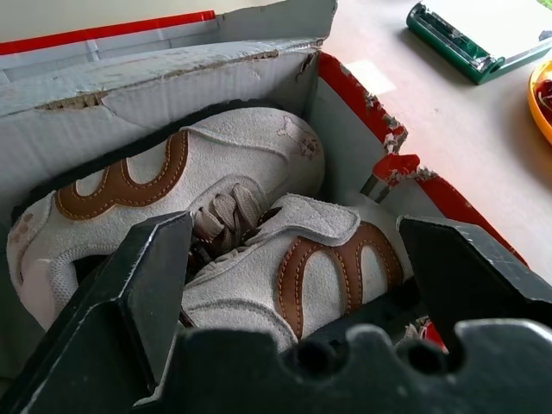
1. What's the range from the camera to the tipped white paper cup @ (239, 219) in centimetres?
not in this picture
